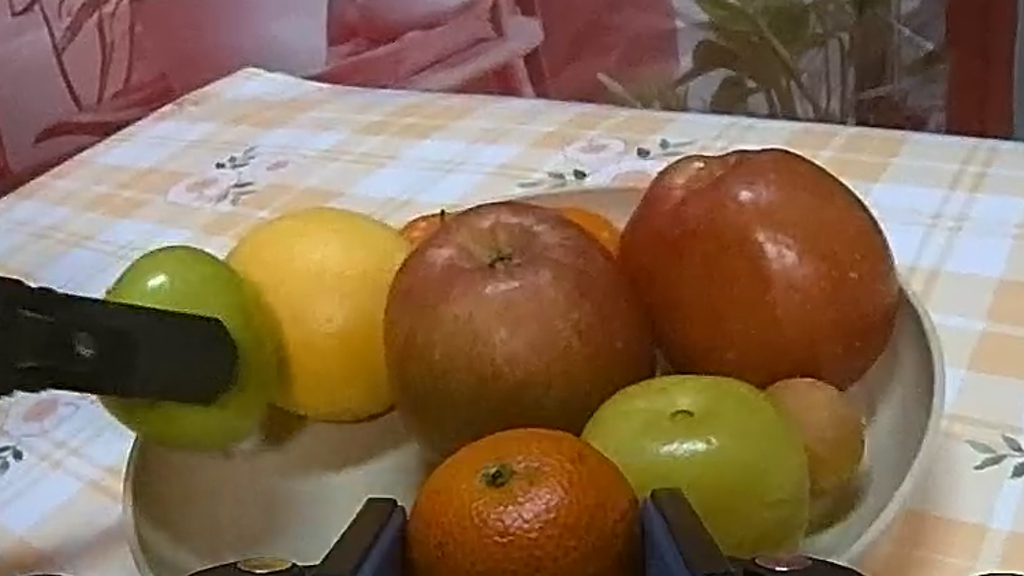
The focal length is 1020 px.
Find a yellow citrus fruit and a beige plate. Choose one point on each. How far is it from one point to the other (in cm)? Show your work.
Yellow citrus fruit: pixel (324, 264), depth ~ 25.7 cm
Beige plate: pixel (286, 493), depth ~ 25.4 cm
Offset across the image ~ 6.0 cm
Depth offset = 25.7 - 25.4 = 0.3 cm
Distance = sqrt(offset across the image**2 + depth offset**2) = sqrt(6.0**2 + 0.3**2) = 6.0 cm
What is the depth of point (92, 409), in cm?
31.4
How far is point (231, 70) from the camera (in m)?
0.681
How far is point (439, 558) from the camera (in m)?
0.131
